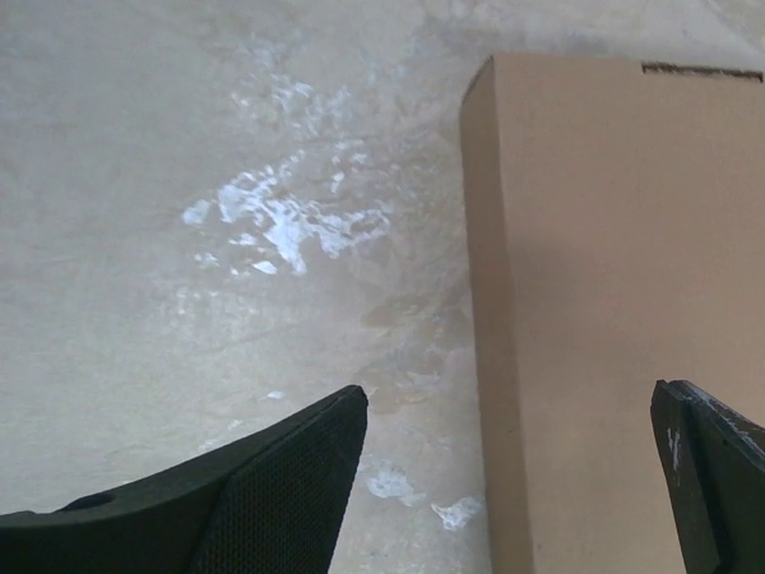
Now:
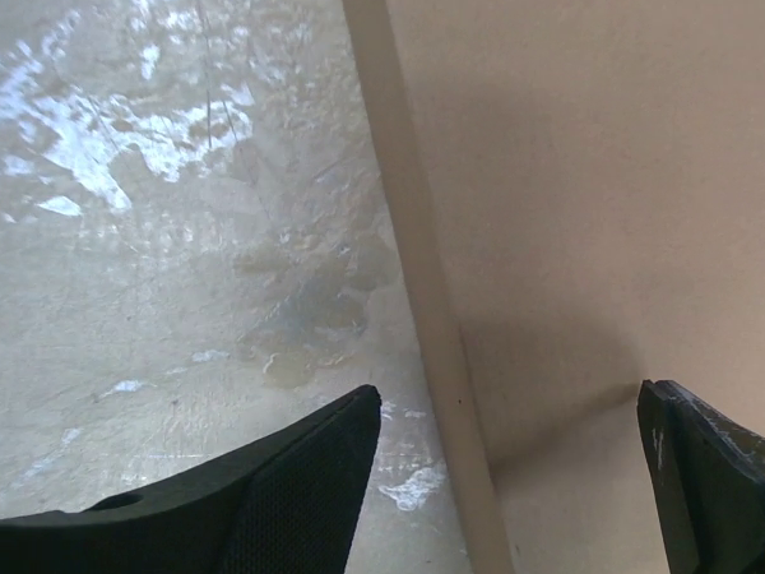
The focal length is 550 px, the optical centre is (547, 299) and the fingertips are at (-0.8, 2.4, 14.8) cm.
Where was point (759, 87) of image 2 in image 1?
[738, 233]
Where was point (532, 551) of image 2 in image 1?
[554, 550]
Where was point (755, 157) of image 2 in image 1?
[734, 280]
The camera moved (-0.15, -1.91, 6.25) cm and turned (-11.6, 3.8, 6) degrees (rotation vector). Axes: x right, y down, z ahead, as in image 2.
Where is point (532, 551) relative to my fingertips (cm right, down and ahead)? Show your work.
Match in image 1: (554, 550)
Lens distortion: small
Corrected for the turn = (554, 550) rotated by (11.6, -3.8, -6) degrees = (537, 425)
Disparity in y = 425 - 551 = -126 px
Pixels from centre = 425 - 299 = 126 px
Depth = (focal length * move down - pixels from centre * move ahead) / disparity = (550 * (-1.91) - 126 * 6.25) / (-126) = (-1050.5 - 787.5) / (-126) = -1838 / (-126) = 14.6 cm
Right of the camera = (x - centre x) * depth / focal length = (532 - 547) * 14.6 / 550 = -0.4 cm
Down from the camera = (y - centre y) * depth / focal length = (551 - 299) * 14.6 / 550 = 6.7 cm
From the fingertips = (right, down, depth) - fingertips = (-0.4, 6.7, 14.6) - (-0.8, 2.4, 14.8) = (0.4, 4.3, -0.2) cm
Is that point where the fingertips would close? no
